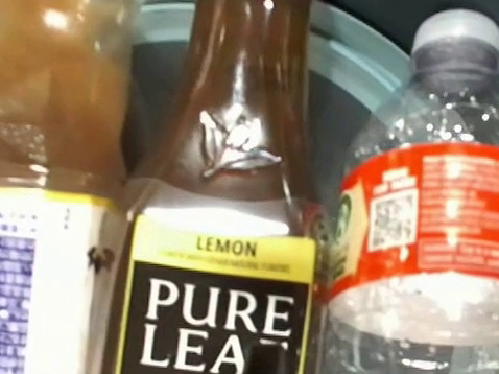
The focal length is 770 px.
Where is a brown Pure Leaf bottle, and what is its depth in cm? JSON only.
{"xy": [222, 211], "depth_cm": 21.1}
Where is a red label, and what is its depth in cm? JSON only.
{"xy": [455, 206], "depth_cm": 19.6}
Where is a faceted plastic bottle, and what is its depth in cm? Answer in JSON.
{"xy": [441, 363], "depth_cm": 18.9}
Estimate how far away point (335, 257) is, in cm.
21.3
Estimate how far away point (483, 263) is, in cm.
19.2
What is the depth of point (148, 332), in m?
0.208
